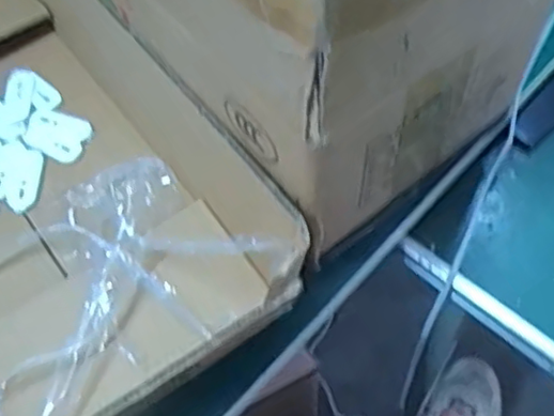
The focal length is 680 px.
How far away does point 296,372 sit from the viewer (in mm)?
966

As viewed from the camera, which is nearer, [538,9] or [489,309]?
[538,9]

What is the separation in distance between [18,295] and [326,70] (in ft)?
0.899

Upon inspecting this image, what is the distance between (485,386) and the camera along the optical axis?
1.020 metres

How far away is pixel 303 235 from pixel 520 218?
0.228 meters

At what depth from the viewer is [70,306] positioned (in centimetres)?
43.2

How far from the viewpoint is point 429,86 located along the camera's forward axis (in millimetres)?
371

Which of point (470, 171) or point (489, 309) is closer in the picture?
point (489, 309)

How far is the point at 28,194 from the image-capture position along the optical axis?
505mm

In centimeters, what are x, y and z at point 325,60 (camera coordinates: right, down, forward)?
(2.1, -6.2, 28.8)

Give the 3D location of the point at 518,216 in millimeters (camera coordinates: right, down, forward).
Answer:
(191, 7, 529)

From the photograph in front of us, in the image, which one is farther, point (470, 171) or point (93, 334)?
point (470, 171)

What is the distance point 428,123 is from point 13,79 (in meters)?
0.332

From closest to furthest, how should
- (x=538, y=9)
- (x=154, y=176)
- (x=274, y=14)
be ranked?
(x=274, y=14) → (x=538, y=9) → (x=154, y=176)

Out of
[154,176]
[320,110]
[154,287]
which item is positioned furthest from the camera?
[154,176]

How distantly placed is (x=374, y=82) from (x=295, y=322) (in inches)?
7.08

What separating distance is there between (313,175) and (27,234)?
226 mm

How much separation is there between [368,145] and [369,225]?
11.3 centimetres

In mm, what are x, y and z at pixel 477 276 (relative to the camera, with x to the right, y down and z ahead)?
(151, 52, 507)

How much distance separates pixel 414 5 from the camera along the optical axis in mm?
297

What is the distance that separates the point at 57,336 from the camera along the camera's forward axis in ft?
1.377

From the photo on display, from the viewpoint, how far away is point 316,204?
0.389 meters

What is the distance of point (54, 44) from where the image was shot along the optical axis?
1.879 ft
